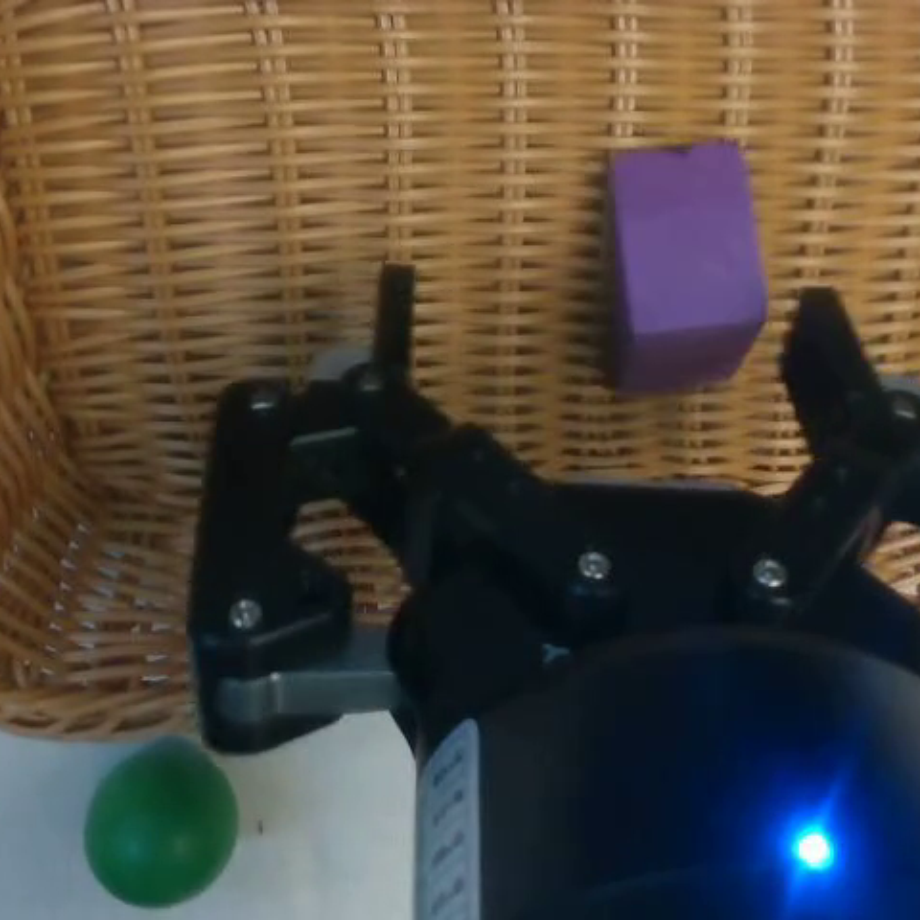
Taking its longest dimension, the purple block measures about 5.7 cm.
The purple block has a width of 3.1 cm.
